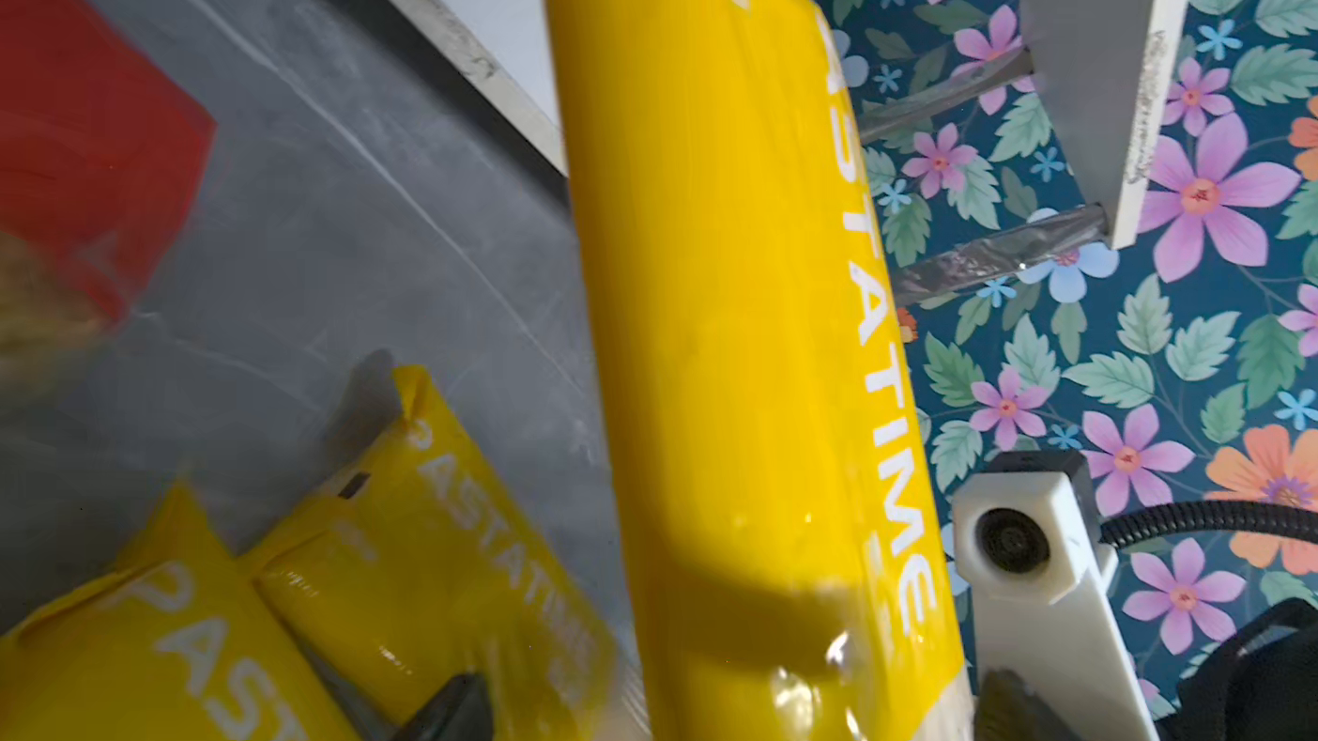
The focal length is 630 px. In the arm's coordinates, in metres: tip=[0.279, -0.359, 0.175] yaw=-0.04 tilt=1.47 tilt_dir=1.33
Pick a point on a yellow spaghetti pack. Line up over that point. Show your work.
Yellow spaghetti pack: at (698, 26)
Spot straight below the gripper: (737, 713)
Offset right in the picture ≈ -0.069 m
Offset up in the picture ≈ 0.066 m
Picture right, in the arm's axes = (cos(yaw), sin(yaw)) = (cos(-0.04), sin(-0.04)) = (0.999, -0.040)
Picture up, in the arm's axes = (-sin(yaw), cos(yaw)) = (0.040, 0.999)
Move = offset right × picture right + offset up × picture up = -0.069 × (0.999, -0.040) + 0.066 × (0.040, 0.999) = (-0.066, 0.069) m
New position = tip + move = (0.279, -0.359) + (-0.066, 0.069) = (0.213, -0.290) m
Length of the move = √((-0.066)² + 0.069²) = 0.095 m
Already lined up (within 0.02 m)? 0.095 ≥ 0.02, so no
